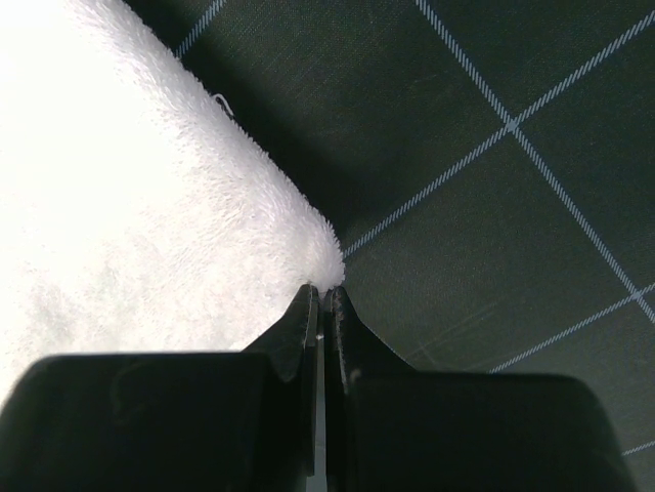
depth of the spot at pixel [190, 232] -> Approximately 0.155 m
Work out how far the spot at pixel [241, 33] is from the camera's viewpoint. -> Approximately 0.145 m
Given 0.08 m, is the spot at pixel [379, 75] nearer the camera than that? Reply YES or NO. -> NO
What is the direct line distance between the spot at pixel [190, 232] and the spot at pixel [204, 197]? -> Approximately 0.017 m
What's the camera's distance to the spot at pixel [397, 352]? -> Approximately 0.213 m
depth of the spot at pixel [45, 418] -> Approximately 0.030 m
